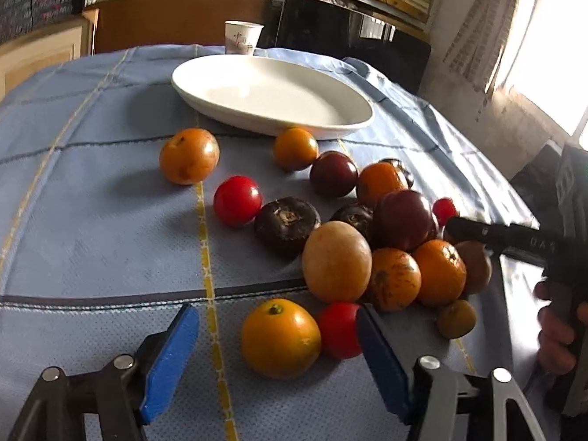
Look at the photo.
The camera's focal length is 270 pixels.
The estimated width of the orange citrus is 36 mm.
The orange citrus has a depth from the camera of 107 mm.
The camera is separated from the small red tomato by 124 mm.
